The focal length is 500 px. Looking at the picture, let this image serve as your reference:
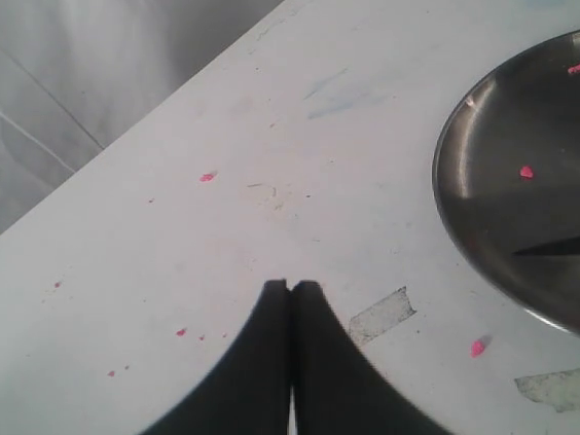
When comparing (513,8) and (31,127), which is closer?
(513,8)

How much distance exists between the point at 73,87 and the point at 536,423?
1.781ft

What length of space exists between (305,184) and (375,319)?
0.135 meters

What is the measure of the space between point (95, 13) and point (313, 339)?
1.829ft

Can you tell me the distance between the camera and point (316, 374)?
0.079 meters

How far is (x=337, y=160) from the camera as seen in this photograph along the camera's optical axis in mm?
426

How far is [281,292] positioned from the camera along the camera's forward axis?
0.109 metres

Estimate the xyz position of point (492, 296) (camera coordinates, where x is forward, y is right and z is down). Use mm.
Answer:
(319, 124, 48)

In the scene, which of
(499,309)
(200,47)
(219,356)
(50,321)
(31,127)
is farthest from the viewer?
(200,47)

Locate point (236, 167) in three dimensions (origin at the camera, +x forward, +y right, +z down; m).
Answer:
(0.468, -0.050, -0.047)

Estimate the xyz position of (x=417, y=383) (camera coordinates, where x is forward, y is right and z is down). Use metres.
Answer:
(0.307, 0.074, 0.096)

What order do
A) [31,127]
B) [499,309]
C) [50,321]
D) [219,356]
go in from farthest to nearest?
[31,127]
[50,321]
[219,356]
[499,309]

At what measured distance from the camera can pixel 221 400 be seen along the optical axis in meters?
0.072

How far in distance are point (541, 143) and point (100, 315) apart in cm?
36.9

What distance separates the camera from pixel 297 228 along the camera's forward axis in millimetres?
402

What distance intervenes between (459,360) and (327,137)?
21.8cm

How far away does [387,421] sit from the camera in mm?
67

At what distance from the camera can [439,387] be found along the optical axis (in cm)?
30.1

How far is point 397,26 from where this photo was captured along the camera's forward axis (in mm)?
501

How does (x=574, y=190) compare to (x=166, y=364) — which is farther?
(x=166, y=364)

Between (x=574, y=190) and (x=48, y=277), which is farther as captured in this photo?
(x=48, y=277)

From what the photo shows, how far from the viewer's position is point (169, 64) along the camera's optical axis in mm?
621

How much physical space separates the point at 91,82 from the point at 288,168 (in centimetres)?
29.1
